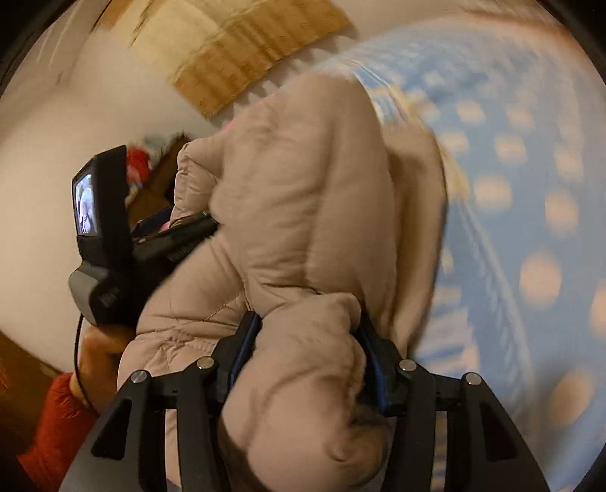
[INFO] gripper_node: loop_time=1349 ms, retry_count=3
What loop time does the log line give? The log line gives a loop time of 1349 ms.
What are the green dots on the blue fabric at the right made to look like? The dots on the blue fabric are pale and whitish, not green.
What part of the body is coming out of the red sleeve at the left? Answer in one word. Hand
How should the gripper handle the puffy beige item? Pinch a thick fold of it firmly and lift slowly so the soft fabric doesn't slip or snag.
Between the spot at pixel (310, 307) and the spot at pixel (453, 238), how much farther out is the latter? 3.8 centimetres
